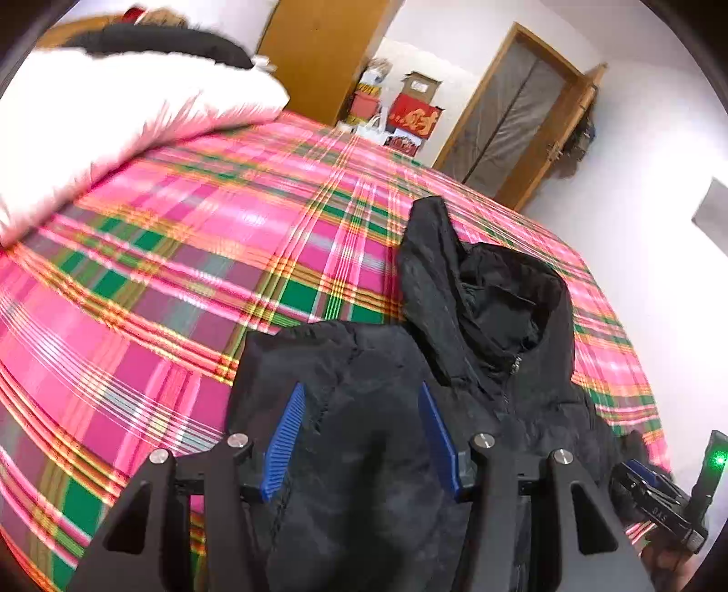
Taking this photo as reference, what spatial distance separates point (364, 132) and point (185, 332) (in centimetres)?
221.8

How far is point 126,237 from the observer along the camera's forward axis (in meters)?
0.240

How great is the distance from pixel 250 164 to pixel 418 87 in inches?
86.13

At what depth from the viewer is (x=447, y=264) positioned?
0.306 m

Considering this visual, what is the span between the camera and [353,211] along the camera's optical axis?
461 mm

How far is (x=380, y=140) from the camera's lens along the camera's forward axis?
1974 mm

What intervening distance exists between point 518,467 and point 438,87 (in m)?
2.685

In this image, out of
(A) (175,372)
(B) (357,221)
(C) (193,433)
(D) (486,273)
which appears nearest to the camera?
(C) (193,433)

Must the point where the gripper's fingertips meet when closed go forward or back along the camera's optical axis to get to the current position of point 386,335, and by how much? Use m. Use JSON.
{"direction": "forward", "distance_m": 0.117}

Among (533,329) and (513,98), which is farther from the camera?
(513,98)

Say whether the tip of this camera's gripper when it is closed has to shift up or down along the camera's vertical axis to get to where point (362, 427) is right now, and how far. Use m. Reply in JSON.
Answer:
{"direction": "down", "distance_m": 0.053}

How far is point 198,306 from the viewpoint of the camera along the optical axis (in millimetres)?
234

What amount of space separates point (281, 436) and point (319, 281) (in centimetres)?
24.0

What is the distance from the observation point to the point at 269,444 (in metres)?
0.076

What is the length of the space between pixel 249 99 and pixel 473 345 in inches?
30.43

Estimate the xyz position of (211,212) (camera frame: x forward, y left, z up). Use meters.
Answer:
(0.325, 0.202, 0.135)

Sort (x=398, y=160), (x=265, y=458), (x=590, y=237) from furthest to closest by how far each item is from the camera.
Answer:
(x=590, y=237), (x=398, y=160), (x=265, y=458)

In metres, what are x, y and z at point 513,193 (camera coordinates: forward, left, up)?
(2.074, -1.386, 1.061)

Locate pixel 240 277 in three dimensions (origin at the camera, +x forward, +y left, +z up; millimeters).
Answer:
(274, 126, 36)

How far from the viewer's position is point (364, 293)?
1.070 feet

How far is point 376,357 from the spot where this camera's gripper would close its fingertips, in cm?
10.7

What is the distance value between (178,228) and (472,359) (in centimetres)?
37.1

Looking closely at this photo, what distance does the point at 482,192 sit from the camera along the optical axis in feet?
8.965

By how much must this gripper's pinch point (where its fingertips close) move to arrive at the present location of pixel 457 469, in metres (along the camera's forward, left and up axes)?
(-0.064, -0.028, -0.010)

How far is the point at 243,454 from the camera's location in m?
0.069

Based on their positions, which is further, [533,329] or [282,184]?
[282,184]

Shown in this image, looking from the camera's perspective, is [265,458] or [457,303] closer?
[265,458]
